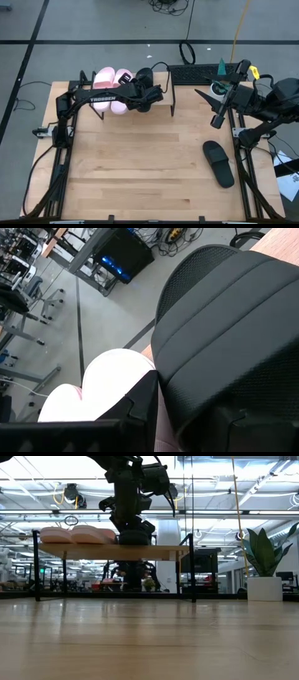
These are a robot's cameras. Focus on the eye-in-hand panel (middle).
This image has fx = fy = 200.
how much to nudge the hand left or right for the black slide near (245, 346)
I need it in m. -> That's 0.026 meters right.
